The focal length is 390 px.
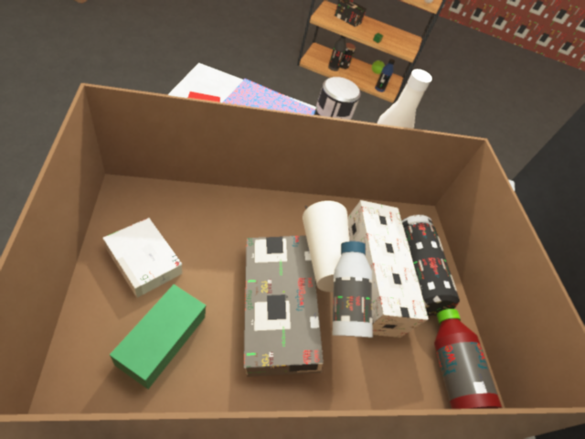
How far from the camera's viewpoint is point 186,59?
1.97 meters

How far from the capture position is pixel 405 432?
1.366 feet

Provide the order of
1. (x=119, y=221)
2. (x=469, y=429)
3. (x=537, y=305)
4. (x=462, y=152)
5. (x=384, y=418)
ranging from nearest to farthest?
(x=384, y=418) → (x=469, y=429) → (x=537, y=305) → (x=119, y=221) → (x=462, y=152)

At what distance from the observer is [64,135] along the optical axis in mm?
462

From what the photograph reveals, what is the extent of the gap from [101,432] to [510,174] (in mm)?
2071

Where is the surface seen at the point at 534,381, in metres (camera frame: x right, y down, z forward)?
(0.305, 0.205, 0.496)

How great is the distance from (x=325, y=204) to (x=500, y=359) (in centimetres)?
33.1

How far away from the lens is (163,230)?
0.60 metres

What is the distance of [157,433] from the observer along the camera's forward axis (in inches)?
13.69

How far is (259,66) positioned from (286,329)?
1838mm

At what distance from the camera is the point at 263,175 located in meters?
0.66

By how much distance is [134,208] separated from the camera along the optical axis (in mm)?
613

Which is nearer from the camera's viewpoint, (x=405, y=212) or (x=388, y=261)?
(x=388, y=261)

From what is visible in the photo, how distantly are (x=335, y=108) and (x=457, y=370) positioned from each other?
0.48 metres

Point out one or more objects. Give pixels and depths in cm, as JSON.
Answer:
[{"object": "box", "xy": [143, 256], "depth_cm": 53.5}, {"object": "jar", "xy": [430, 265], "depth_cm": 58.5}, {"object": "bottle", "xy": [463, 365], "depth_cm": 50.6}, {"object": "block", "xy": [159, 336], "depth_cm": 46.5}]

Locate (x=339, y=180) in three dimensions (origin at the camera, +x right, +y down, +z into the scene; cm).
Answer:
(8.2, -6.7, 68.3)

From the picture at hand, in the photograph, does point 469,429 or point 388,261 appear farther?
point 388,261

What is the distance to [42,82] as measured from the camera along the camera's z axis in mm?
1658
